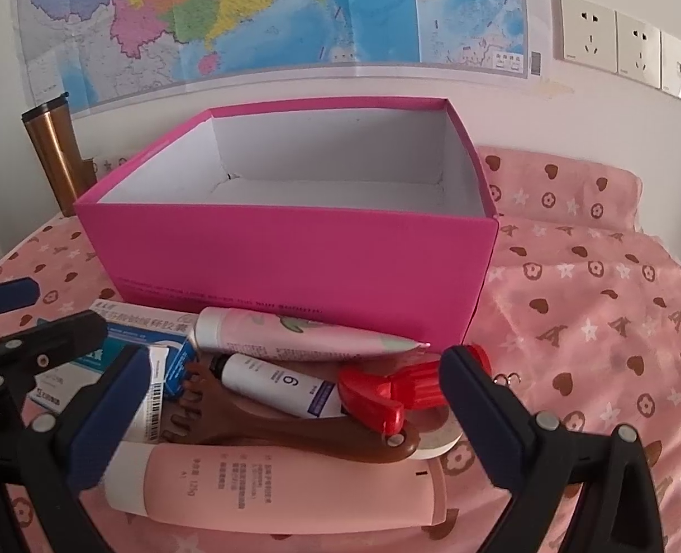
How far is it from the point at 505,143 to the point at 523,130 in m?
0.030

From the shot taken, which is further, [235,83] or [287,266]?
[235,83]

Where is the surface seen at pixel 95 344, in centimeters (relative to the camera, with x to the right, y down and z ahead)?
(-10.4, 3.2, 12.0)

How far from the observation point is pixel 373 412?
0.467ft

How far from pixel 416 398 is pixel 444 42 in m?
0.359

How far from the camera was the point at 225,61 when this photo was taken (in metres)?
0.368

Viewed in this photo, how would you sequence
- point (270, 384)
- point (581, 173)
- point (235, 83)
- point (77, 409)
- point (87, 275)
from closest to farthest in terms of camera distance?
point (77, 409), point (270, 384), point (87, 275), point (581, 173), point (235, 83)

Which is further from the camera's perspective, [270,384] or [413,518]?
[270,384]

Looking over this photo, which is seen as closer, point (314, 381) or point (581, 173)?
point (314, 381)

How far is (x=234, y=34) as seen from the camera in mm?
344

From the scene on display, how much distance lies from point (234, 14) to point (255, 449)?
1.495ft

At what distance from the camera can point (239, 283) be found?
0.215 meters

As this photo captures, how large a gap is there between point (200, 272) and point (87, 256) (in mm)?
232

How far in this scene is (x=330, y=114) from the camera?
14.05 inches

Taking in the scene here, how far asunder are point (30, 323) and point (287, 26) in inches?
17.33

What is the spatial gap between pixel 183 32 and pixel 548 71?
18.49 inches

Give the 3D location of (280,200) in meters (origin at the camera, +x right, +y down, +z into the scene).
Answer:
(-0.069, -0.087, 0.386)

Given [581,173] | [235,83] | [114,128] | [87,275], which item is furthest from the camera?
[114,128]

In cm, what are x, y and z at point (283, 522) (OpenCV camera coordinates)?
(-2.1, 11.4, 12.8)

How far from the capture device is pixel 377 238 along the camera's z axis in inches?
6.74

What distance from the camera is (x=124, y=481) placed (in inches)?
4.86

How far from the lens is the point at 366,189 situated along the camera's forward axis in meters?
0.390

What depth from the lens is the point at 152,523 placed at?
0.427 ft
